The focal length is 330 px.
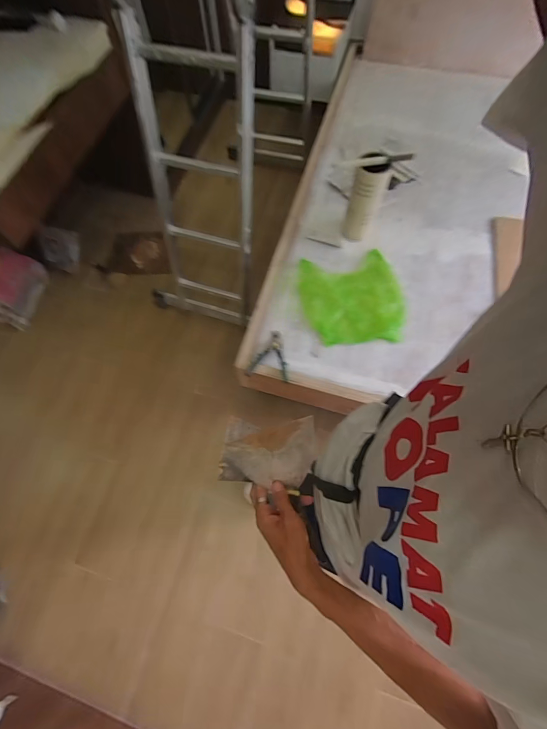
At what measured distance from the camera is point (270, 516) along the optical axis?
0.464 m

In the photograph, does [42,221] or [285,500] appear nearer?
[285,500]

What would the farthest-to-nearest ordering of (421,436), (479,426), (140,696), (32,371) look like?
(32,371)
(140,696)
(421,436)
(479,426)

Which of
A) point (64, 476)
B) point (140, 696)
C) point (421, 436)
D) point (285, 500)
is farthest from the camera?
point (64, 476)

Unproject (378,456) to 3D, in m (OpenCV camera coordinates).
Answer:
(0.122, 0.109, 0.393)

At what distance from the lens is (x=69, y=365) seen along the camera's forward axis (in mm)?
1554

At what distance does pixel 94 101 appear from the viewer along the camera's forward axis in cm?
127.5

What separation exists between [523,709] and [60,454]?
165.6 centimetres

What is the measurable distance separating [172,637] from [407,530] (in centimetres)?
126.8

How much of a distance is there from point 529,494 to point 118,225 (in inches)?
82.88

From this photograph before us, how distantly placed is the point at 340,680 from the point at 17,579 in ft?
4.115

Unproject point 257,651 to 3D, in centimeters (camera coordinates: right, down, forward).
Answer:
(-5.8, 99.9, 113.4)

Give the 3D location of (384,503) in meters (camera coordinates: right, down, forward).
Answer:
(0.113, 0.144, 0.345)

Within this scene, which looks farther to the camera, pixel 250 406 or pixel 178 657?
pixel 250 406

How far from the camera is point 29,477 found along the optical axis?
1.373m

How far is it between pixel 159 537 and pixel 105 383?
735mm

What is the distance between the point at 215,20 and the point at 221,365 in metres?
1.757

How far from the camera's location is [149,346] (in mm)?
1567

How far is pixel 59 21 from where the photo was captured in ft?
4.017

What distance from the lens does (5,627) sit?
1.174 m

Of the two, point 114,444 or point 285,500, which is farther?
point 114,444

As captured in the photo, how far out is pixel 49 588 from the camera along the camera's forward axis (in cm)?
121.4

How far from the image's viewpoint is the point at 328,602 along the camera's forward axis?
0.402 m
